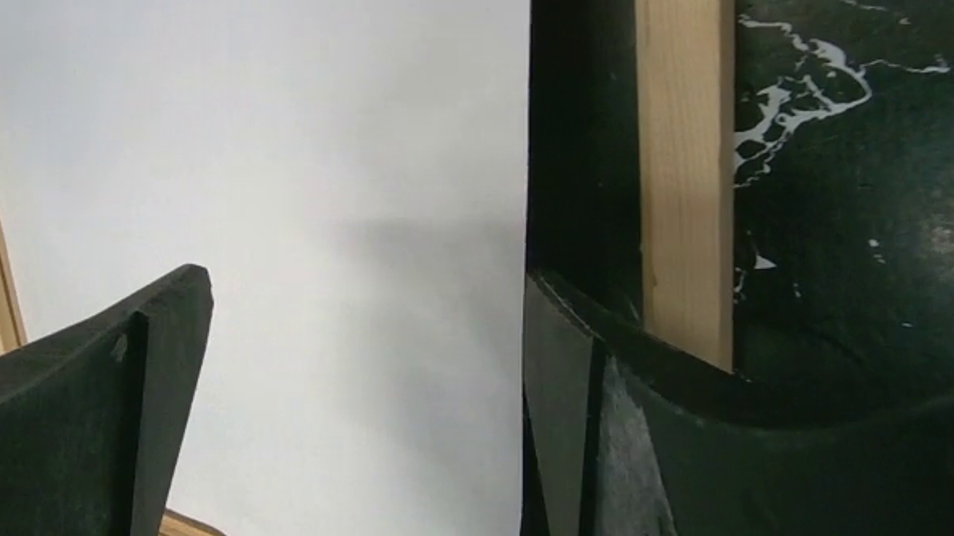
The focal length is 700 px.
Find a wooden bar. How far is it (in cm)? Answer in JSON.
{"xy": [686, 147], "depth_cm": 15.6}
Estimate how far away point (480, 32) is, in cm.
18.8
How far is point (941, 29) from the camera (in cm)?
13.4
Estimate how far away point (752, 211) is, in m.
0.162
